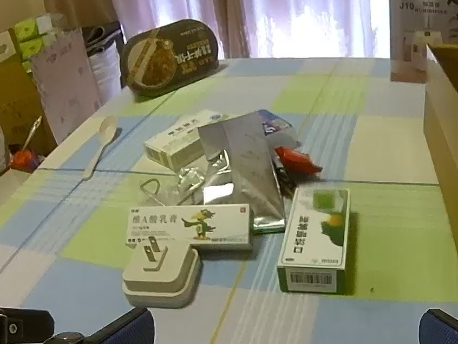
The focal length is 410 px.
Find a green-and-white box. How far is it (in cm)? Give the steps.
Location: (313, 261)
Edge pixels: (284, 238), (348, 241)
Size in the image = √((348 - 284)² + (241 - 238)²) = 64 px
Physical size ≈ 5.5 cm
Depth = focal length × physical size / size in the image = 410 × 5.5 / 64 = 35.2 cm
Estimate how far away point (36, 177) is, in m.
0.562
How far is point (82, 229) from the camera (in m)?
0.445
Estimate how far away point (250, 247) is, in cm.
38.2
